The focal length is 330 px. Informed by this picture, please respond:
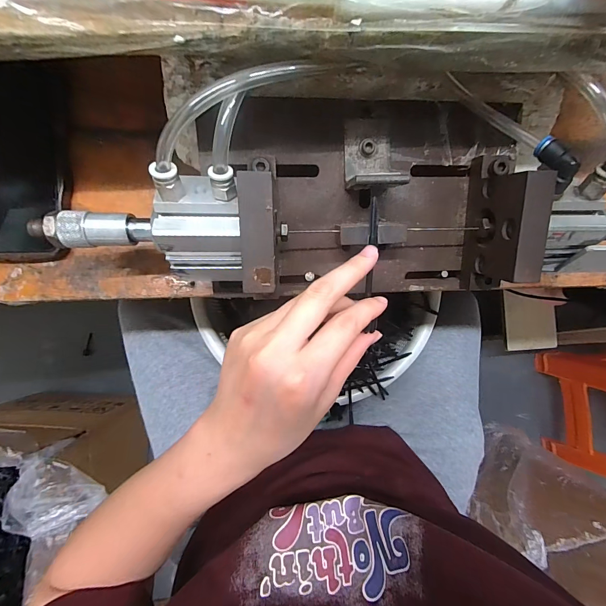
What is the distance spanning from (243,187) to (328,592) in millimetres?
271

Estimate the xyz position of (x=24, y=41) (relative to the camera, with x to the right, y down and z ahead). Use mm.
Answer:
(-132, -126, 170)

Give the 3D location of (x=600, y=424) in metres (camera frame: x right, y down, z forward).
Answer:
(1.006, 0.410, 1.030)

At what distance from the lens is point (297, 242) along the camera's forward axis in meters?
0.267

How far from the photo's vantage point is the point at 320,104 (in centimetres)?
24.8

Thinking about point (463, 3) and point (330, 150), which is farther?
point (330, 150)

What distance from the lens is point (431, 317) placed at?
0.480 metres

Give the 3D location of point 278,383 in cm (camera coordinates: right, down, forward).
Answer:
(-1.1, 3.9, 16.2)

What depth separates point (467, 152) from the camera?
0.251 meters

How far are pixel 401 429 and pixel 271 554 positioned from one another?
0.234 meters

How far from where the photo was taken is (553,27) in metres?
0.163

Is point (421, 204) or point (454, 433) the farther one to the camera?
point (454, 433)

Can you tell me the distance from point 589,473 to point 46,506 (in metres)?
1.138

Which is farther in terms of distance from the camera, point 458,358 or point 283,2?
point 458,358

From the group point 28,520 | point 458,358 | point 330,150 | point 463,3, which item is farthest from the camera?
point 28,520

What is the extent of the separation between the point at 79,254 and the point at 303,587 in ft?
1.015

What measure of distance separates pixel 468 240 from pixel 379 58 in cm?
15.0

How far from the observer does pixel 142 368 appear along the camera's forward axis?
1.509 feet

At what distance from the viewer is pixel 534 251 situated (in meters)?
0.202

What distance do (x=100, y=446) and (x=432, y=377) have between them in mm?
680

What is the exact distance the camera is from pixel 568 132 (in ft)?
1.001

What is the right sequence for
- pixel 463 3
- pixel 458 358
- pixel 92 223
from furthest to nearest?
1. pixel 458 358
2. pixel 92 223
3. pixel 463 3

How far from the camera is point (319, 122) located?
249 millimetres
